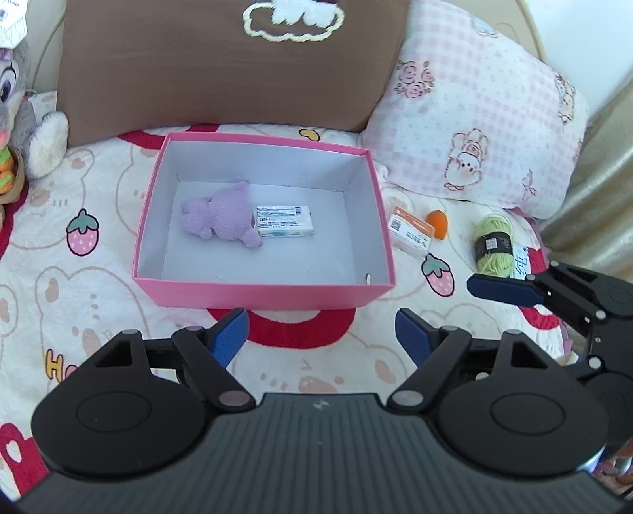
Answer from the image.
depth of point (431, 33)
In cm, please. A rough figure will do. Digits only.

39

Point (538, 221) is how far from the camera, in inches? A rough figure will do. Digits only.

25

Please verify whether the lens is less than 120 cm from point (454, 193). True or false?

True.

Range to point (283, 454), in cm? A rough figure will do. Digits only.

4

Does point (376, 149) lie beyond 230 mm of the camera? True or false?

True.

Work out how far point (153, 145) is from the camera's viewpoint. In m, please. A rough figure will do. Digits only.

0.44

